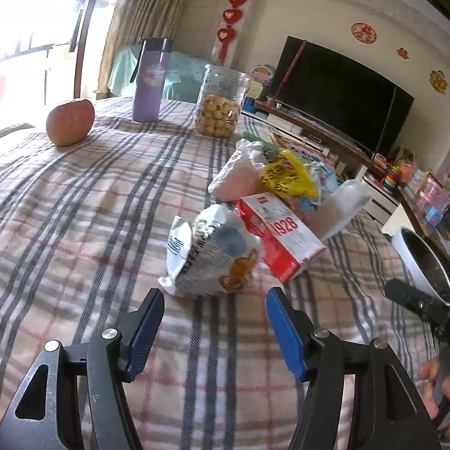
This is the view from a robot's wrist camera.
Counting pixel columns from the left edge, does the cartoon-printed wrapper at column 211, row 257 sit in a higher-numbered column than the yellow packet at column 286, row 175?
A: no B: yes
A: no
To find the yellow packet at column 286, row 175 in the image after spotting the cartoon-printed wrapper, should I look right or left?
A: left B: right
B: right
Does reaching the yellow packet at column 286, row 175 with the camera take a longer move than reaching the cartoon-printed wrapper?
A: no B: yes
B: yes
A scan reads the image's pixels row by row starting from the top. Which does it reach first, the cartoon-printed wrapper or the yellow packet at column 286, row 175?
A: the yellow packet B: the cartoon-printed wrapper
A: the yellow packet
In a depth map from this camera where larger values mean farther, would the cartoon-printed wrapper have a smaller value than the yellow packet at column 286, row 175?
A: no B: yes
B: yes
